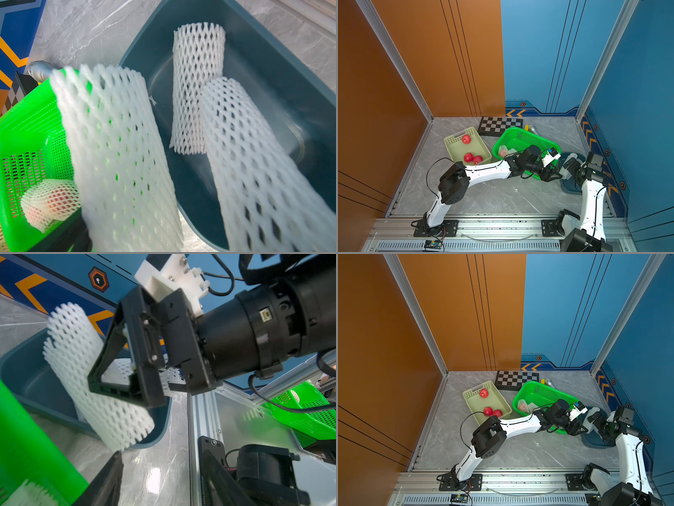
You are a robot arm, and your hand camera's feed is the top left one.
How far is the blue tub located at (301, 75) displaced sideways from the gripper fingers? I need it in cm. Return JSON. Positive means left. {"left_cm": -10.1}
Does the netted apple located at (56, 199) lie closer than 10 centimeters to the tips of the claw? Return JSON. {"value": false}
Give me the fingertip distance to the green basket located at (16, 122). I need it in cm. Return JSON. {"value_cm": 37.1}
